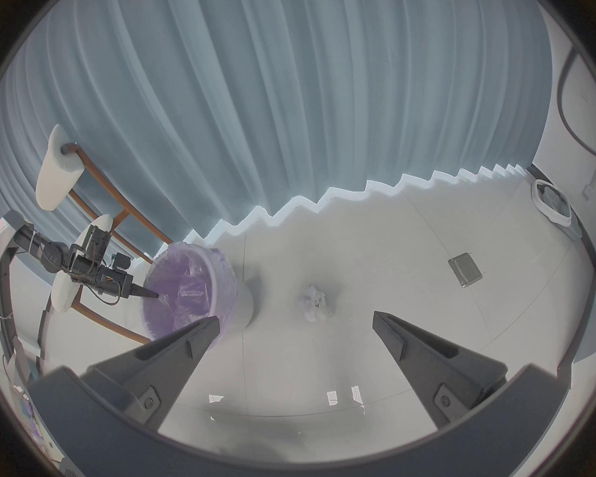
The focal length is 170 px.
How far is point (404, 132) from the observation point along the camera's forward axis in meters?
0.543

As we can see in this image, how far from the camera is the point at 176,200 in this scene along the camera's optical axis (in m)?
0.618

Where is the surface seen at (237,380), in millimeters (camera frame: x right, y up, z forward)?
(-188, -440, 412)

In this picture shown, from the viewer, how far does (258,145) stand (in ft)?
1.835

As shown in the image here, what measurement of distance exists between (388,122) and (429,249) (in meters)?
0.508

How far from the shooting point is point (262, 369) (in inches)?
16.75

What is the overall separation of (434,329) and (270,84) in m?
0.918

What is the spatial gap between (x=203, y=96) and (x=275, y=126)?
0.900 ft

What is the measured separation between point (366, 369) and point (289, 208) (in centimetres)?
73.6

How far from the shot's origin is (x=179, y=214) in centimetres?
76.8

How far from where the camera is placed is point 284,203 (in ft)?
2.653

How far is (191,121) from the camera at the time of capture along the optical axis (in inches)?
17.01

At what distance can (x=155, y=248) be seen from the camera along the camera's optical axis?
798 mm

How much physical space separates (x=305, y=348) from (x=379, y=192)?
756 millimetres

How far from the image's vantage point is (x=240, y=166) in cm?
64.5

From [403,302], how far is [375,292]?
0.311ft

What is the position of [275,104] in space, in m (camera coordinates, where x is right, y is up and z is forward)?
(-0.077, 0.454, 0.477)

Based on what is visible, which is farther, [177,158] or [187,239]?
[187,239]

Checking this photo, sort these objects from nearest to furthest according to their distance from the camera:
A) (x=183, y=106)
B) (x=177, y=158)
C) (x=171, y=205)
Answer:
(x=183, y=106) < (x=177, y=158) < (x=171, y=205)

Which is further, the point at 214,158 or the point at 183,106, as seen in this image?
the point at 214,158

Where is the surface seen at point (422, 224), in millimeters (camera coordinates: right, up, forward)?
(529, 56, 614)

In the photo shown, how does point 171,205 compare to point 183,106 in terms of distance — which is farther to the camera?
point 171,205

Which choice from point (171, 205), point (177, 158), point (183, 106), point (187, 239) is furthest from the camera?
point (187, 239)
